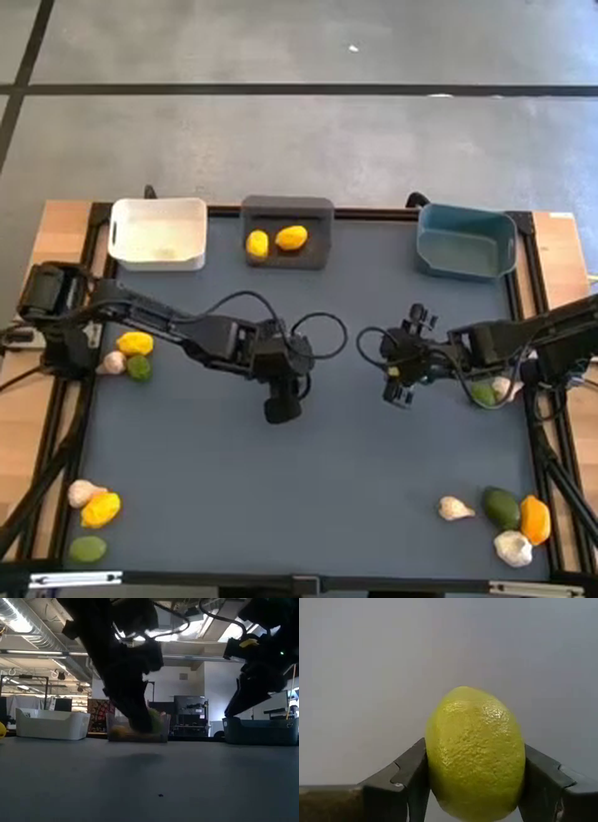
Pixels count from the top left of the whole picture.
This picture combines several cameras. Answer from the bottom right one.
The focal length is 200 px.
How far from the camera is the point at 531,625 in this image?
16.3 cm

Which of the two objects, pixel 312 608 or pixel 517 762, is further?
pixel 312 608

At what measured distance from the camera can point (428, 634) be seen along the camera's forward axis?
0.547 feet

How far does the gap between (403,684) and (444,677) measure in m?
0.033

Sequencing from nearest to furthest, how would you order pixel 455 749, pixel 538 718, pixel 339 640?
pixel 455 749, pixel 538 718, pixel 339 640

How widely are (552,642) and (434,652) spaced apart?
9.5cm

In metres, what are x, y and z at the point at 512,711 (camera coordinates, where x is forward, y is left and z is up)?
(0.150, -0.048, -0.001)

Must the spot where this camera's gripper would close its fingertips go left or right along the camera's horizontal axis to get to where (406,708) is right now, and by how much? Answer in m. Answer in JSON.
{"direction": "left", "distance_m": 0.045}

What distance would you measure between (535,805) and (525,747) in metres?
0.024

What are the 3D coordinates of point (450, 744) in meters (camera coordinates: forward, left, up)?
(0.074, -0.001, -0.013)

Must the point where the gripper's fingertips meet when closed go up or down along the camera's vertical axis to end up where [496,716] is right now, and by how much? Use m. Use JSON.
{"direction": "up", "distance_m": 0.018}

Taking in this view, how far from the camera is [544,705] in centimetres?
14.9

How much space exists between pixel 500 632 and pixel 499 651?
0.017 m

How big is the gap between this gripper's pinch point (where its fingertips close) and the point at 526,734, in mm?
58

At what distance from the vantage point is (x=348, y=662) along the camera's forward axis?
16.6 cm

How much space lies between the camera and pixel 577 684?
0.151 metres

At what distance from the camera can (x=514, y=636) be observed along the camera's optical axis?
0.162 m

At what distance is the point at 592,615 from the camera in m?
0.162

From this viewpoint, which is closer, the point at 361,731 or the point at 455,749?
the point at 455,749

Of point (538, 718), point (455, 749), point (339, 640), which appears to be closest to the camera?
point (455, 749)

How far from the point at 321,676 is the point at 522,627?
168mm

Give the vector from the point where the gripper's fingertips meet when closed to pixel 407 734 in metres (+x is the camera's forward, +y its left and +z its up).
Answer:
(0.042, 0.043, 0.002)

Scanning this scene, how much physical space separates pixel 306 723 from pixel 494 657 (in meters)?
0.156

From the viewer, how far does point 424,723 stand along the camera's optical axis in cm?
15.2

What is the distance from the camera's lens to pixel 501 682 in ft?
0.508

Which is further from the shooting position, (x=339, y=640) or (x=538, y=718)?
(x=339, y=640)

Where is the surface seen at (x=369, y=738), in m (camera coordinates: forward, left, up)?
(0.152, 0.060, -0.021)
